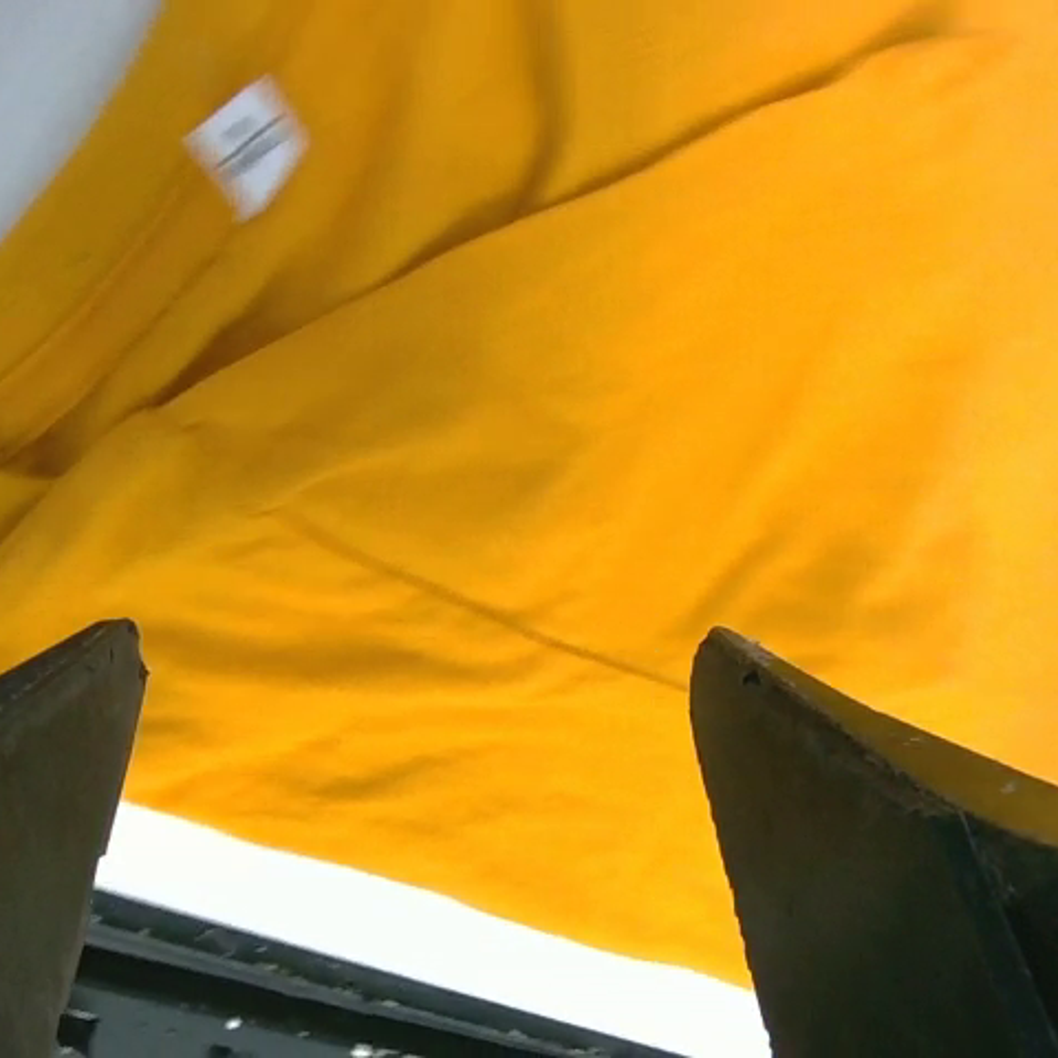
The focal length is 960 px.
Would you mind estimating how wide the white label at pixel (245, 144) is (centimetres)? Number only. 1.7
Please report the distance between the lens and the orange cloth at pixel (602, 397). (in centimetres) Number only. 20.6
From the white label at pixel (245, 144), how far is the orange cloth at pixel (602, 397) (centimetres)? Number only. 9.1
